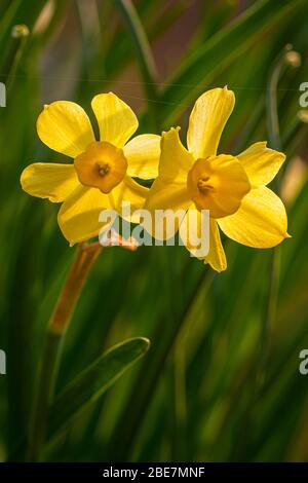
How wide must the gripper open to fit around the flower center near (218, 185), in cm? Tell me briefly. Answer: Something like 2.0 cm.
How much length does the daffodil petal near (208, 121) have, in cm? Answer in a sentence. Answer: It's 2.5 cm long.
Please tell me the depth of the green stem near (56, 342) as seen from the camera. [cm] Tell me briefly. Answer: Close to 49.8 cm.
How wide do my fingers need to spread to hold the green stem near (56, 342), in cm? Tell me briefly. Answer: Somewhere near 0.6 cm.
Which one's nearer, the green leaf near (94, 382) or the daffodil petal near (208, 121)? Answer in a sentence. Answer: The daffodil petal sits closer.
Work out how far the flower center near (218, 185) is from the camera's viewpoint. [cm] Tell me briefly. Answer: 39.0 cm from the camera.
